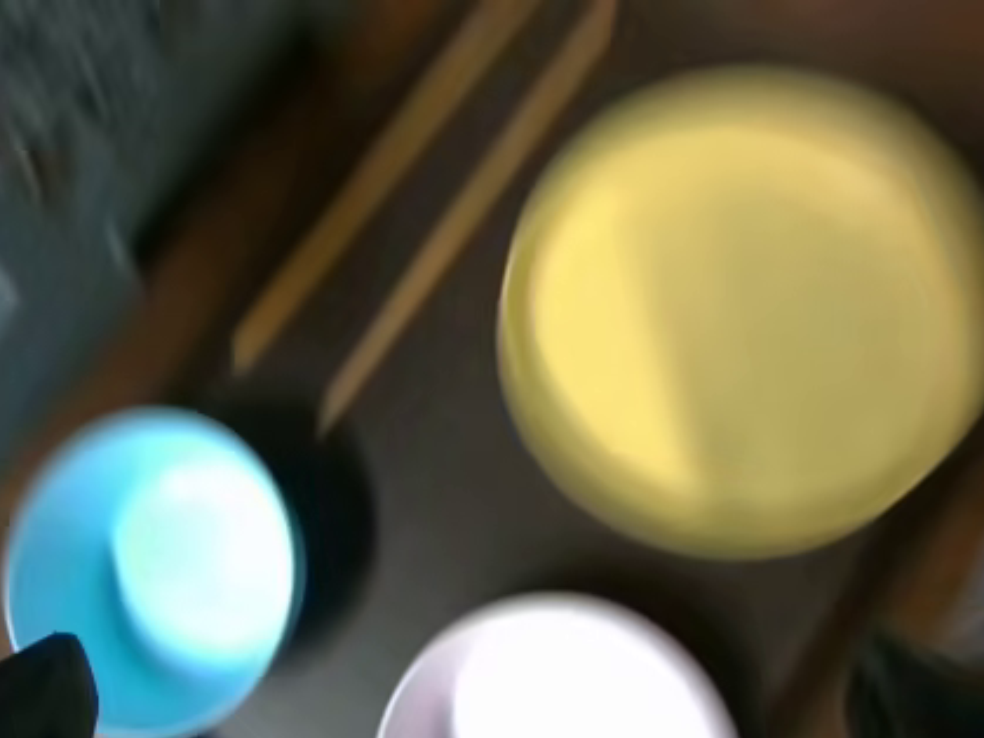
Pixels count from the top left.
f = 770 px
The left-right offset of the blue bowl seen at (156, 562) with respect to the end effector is 5.2 in left.
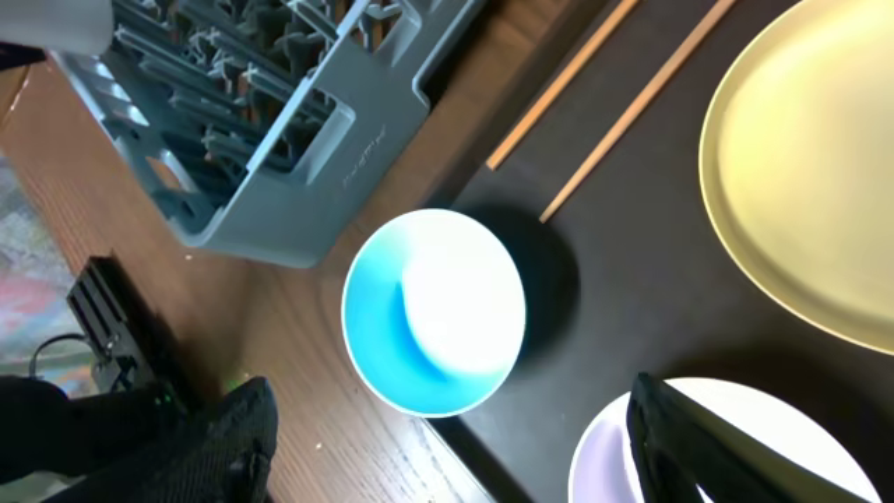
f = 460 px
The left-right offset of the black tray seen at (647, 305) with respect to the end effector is 4.5 in right.
